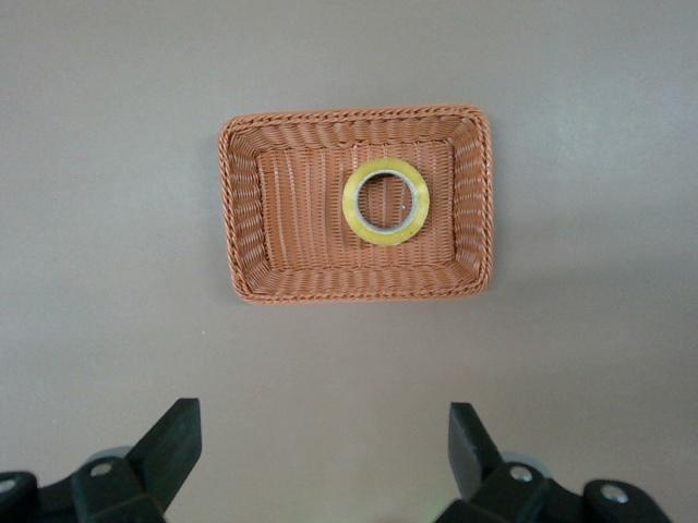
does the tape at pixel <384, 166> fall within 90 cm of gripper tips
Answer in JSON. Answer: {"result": true}
